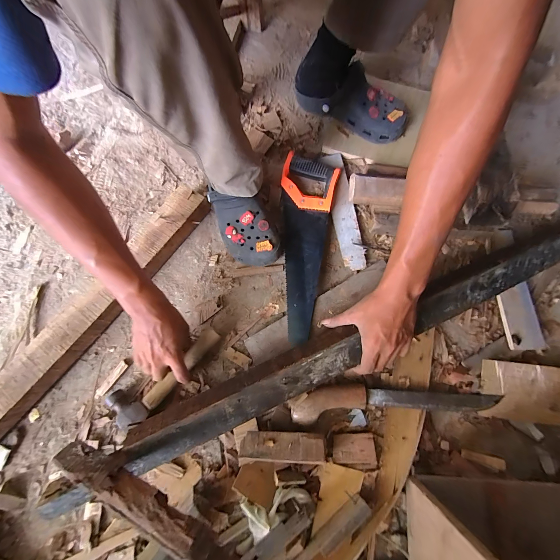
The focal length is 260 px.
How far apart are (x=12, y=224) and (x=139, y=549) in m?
0.705

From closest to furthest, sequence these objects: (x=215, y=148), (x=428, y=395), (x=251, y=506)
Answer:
(x=215, y=148) → (x=251, y=506) → (x=428, y=395)

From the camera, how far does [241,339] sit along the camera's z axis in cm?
49.7

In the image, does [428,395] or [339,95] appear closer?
[428,395]

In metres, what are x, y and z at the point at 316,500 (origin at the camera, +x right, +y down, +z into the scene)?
(0.060, 0.359, 0.420)

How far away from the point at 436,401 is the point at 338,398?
0.163 metres

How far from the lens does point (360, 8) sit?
40.5 centimetres

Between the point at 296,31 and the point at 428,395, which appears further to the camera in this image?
the point at 296,31

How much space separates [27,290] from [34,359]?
17.2 cm

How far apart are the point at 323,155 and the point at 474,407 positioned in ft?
1.901

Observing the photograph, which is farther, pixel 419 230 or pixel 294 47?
pixel 294 47

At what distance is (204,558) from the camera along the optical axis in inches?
8.52

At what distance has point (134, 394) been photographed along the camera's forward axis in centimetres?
47.3

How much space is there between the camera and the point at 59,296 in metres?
0.511

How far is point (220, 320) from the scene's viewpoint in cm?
50.7

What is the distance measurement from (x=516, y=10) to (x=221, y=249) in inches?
19.02

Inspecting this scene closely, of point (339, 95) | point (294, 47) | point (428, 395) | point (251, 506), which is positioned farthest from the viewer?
point (294, 47)

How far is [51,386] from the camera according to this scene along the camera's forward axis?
1.544ft

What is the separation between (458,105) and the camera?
0.246 m

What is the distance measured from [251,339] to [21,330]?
0.450 meters

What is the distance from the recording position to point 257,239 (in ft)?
1.622

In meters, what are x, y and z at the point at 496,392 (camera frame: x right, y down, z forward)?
(0.380, 0.199, 0.454)

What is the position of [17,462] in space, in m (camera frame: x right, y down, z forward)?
(-0.452, 0.315, 0.445)
